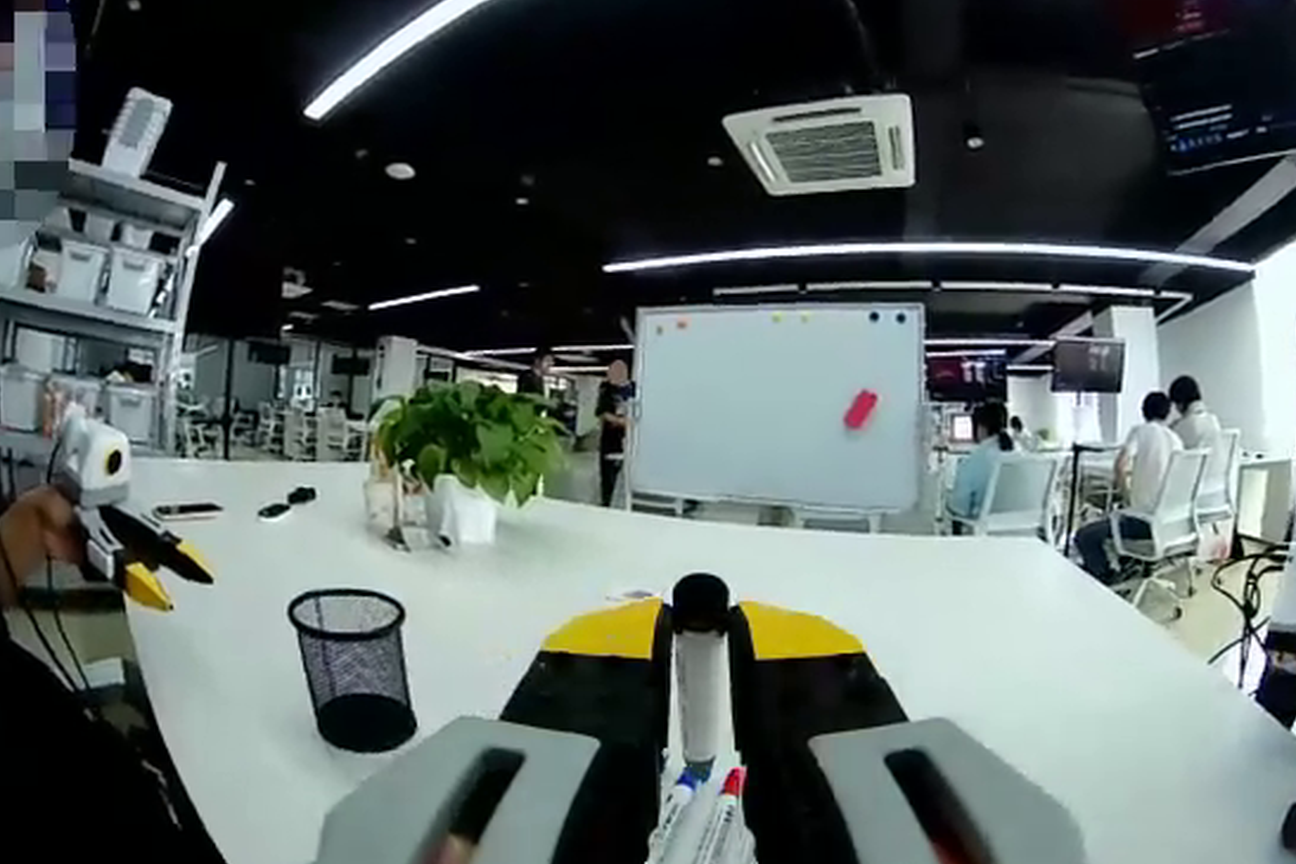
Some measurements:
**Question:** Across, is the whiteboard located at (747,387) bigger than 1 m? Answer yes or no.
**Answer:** No.

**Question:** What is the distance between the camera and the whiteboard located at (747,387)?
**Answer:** I'd estimate 1.497 m.

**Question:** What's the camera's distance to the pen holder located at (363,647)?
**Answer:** About 0.229 m.

